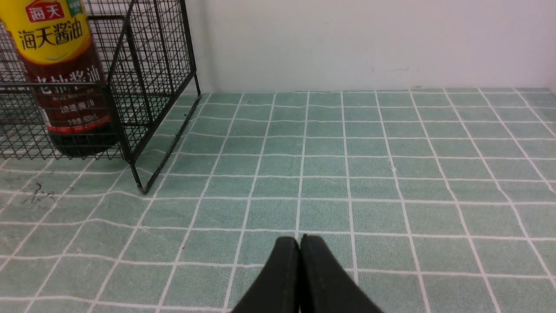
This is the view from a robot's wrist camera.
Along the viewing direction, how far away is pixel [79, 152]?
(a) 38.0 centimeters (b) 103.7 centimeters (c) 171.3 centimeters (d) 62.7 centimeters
(a) 38.0 centimeters
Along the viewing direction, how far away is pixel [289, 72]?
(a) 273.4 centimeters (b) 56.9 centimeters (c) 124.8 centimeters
(b) 56.9 centimeters
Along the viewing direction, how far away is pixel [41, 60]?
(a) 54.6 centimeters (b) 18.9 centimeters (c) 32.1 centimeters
(c) 32.1 centimeters
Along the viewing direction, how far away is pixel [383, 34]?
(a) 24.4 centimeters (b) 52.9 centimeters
(b) 52.9 centimeters
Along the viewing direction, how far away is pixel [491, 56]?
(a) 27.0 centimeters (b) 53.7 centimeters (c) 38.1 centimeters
(b) 53.7 centimeters
